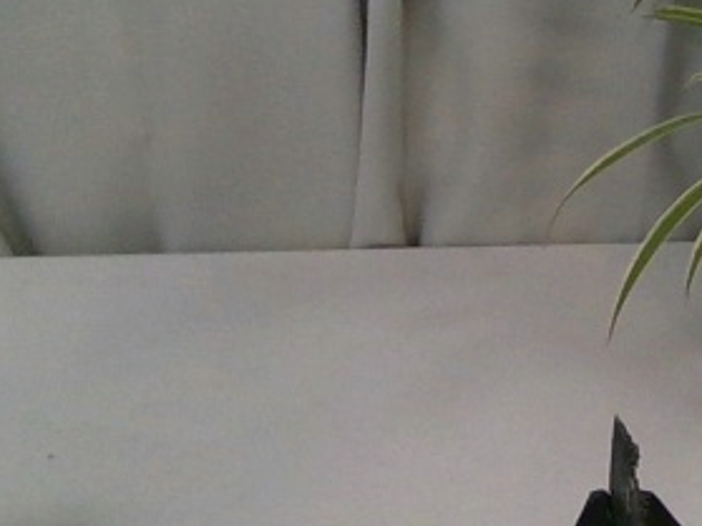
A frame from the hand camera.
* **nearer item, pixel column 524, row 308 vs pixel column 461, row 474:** pixel column 461, row 474
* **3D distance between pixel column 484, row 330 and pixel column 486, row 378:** 4 cm
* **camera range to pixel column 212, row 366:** 46 cm
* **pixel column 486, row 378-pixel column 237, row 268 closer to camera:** pixel column 486, row 378
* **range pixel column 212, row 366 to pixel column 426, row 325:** 10 cm
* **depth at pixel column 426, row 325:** 47 cm
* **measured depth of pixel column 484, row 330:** 46 cm
